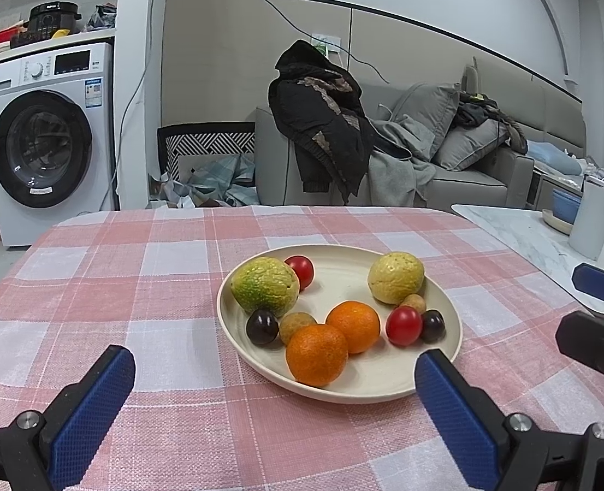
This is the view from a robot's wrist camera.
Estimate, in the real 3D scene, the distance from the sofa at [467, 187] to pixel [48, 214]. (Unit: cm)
205.7

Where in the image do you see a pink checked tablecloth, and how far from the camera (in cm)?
[185, 291], 33.3 cm

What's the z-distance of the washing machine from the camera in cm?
116.7

